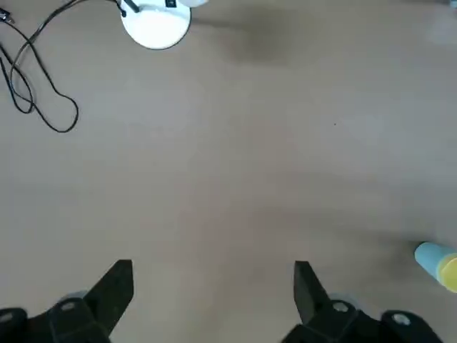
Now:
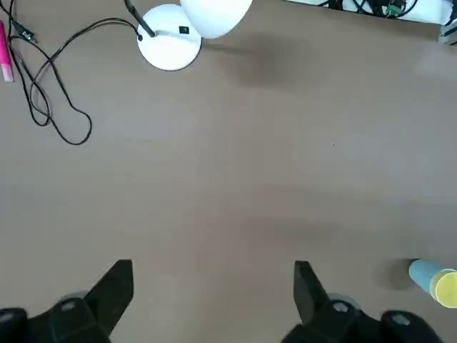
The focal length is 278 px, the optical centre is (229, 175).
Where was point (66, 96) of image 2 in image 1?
[48, 80]
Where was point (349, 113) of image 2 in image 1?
[351, 89]
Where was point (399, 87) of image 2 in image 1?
[406, 59]
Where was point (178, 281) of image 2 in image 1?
[176, 270]
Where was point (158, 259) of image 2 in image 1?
[154, 248]
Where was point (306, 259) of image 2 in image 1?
[307, 245]
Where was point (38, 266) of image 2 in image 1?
[32, 259]
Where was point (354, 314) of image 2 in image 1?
on the gripper
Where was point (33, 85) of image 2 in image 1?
[13, 69]
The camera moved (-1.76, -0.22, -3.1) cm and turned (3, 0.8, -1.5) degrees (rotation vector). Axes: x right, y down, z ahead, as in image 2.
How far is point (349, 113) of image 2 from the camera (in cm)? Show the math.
Same point in image 1: (351, 89)
Lens distortion: small
With the camera's turn undone = (351, 89) rotated by (-3, -0.8, 1.5) degrees = (347, 108)
Shift in y = 108 - 113 = -5 px, too small to triangulate
Estimated depth ≈ 62.8 cm
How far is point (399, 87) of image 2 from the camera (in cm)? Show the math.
Same point in image 1: (406, 59)
Lens distortion: small
With the camera's turn undone = (406, 59) rotated by (-3, -0.8, 1.5) degrees = (400, 81)
Shift in y = 81 - 87 = -6 px, too small to triangulate
Estimated depth ≈ 62.5 cm
